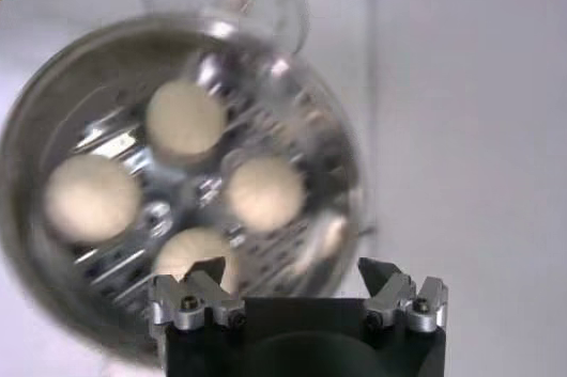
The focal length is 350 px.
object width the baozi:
7.6 centimetres
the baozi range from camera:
33.7 centimetres
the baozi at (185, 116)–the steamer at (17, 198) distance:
15.2 centimetres
